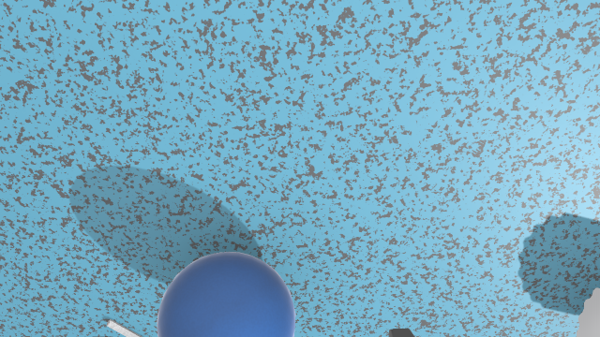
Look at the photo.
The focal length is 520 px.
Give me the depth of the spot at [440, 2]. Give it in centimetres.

17.0 cm

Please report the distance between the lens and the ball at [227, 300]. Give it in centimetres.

19.2 cm

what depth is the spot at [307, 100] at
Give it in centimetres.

19.0 cm

